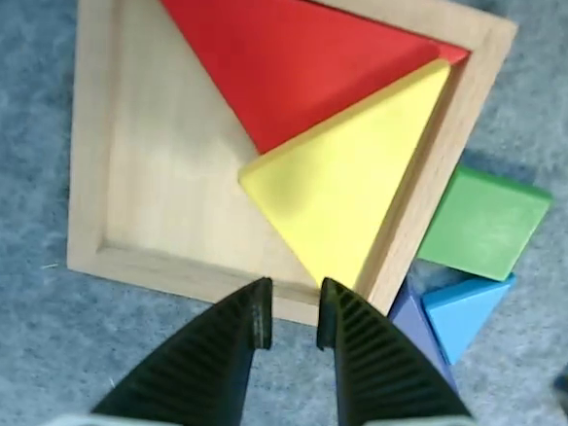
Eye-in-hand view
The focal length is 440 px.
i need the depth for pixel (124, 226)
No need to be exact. approximately 16 centimetres
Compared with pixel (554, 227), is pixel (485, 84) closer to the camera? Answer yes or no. yes
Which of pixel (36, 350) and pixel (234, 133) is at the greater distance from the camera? pixel (36, 350)
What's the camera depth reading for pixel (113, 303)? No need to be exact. approximately 19 centimetres
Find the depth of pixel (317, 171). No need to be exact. approximately 14 centimetres
